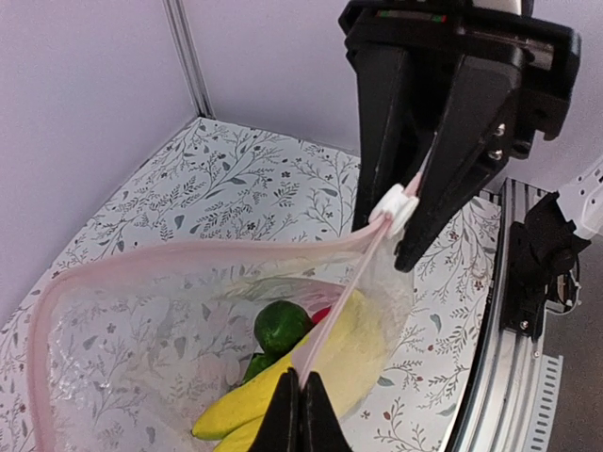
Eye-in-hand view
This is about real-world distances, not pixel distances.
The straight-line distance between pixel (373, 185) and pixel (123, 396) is 42.6 cm.
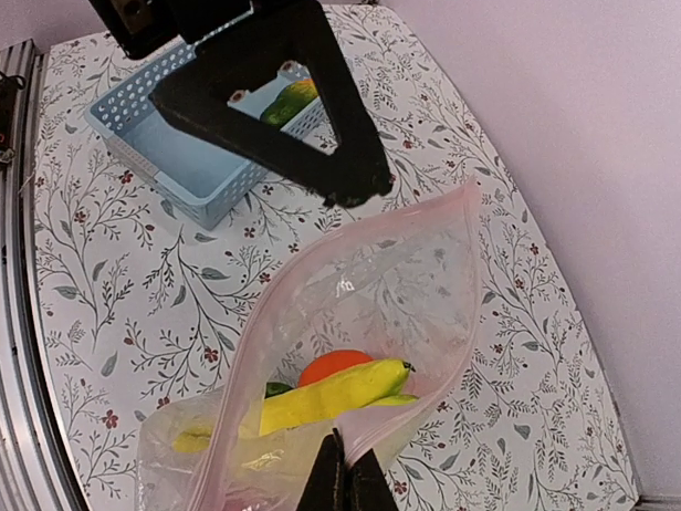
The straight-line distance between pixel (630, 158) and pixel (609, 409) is 38.3 cm.
